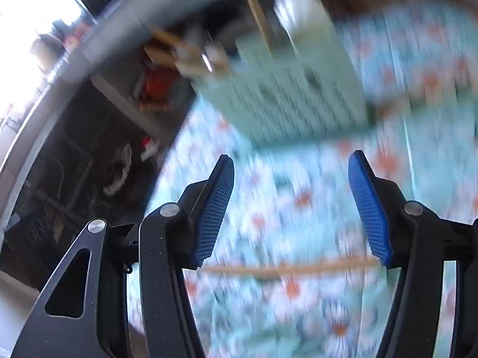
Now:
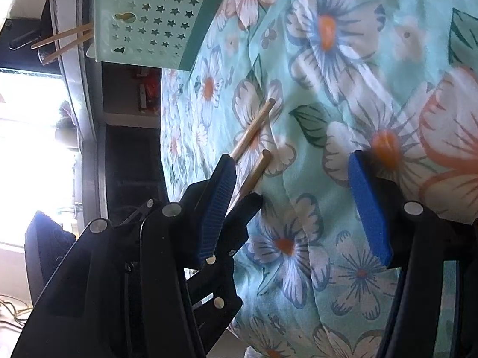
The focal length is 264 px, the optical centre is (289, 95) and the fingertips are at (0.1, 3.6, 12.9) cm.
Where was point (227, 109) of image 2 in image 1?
[328, 236]
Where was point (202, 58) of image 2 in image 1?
[305, 169]
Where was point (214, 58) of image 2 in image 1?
[323, 185]
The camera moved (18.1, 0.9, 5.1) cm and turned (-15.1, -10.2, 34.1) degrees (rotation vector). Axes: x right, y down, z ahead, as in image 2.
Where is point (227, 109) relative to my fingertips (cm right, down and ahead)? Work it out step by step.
Match in image 1: (328, 236)
Lens distortion: too large to triangulate
Depth ≈ 19.8 cm
Right of the camera = (x - centre x) * depth / focal length = (227 - 289) * 19.8 / 264 = -4.7 cm
Down from the camera = (y - centre y) * depth / focal length = (109 - 95) * 19.8 / 264 = 1.1 cm
Offset = (right, down, depth) - fingertips = (-4.7, 1.1, 19.8) - (0.1, 3.6, 12.9) = (-4.8, -2.5, 6.9) cm
Would closing now pinch that exact spot? no
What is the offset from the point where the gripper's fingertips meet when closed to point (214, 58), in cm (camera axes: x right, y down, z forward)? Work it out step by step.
Match in image 1: (323, 185)
Lens distortion: small
With the camera's turn undone = (323, 185) rotated by (15.1, 10.2, -34.1) degrees = (393, 70)
Disparity in x = 393 - 214 = 179 px
Pixels from centre = 393 - 289 = 104 px
Depth = (focal length * move right - pixels from centre * move ahead) / disparity = (264 * 18.1 - 104 * 5.1) / 179 = (4778.4 - 530.4) / 179 = 4248 / 179 = 23.7 cm
Right of the camera ≈ -7.0 cm
Down from the camera ≈ -3.4 cm
Offset = (right, down, depth) - fingertips = (-7.0, -3.4, 23.7) - (0.1, 3.6, 12.9) = (-7.1, -7.0, 10.8) cm
Would closing now pinch that exact spot? no
